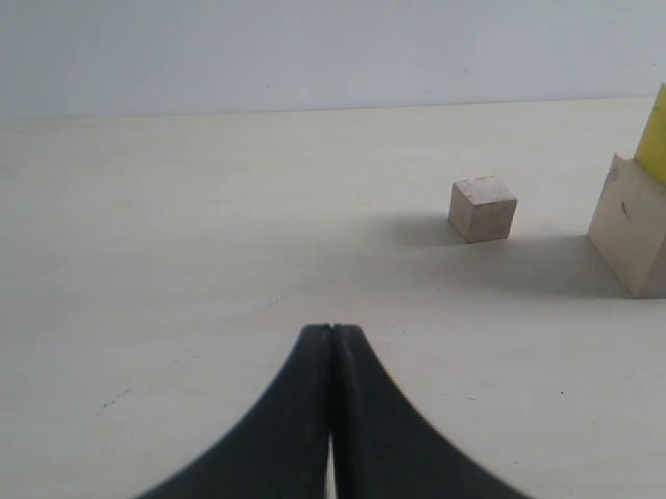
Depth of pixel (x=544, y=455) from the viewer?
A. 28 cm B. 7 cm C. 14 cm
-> A. 28 cm
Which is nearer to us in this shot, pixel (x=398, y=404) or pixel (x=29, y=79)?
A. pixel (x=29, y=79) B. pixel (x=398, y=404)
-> B. pixel (x=398, y=404)
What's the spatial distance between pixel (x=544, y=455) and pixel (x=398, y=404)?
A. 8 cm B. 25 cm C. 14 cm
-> B. 25 cm
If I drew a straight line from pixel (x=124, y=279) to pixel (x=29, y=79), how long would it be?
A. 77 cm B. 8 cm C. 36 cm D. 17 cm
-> C. 36 cm
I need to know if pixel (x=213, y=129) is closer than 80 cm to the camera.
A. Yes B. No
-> A. Yes
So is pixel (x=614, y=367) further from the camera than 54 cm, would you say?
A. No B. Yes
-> A. No
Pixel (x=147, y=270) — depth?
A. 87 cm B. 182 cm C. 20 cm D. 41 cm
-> D. 41 cm
